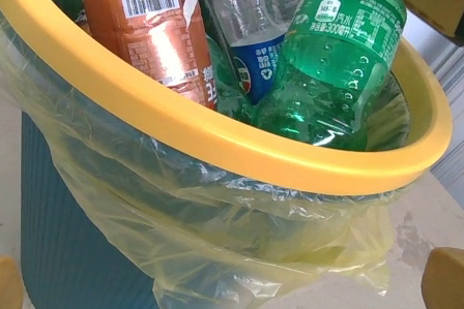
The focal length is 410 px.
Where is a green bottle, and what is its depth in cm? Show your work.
Location: (332, 53)
Edges: (292, 22), (393, 60)
Apparent size = sqrt((393 - 292)^2 + (60 - 22)^2) = 108 px
True size: about 5.7 cm
Distance = focal length * true size / apparent size = 410 * 5.7 / 108 = 21.6 cm
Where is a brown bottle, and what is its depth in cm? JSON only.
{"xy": [151, 22], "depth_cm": 19.1}
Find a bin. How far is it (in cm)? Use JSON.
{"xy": [198, 125], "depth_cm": 13.6}
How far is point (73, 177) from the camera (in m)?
0.171
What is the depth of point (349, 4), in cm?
20.4
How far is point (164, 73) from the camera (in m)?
0.195
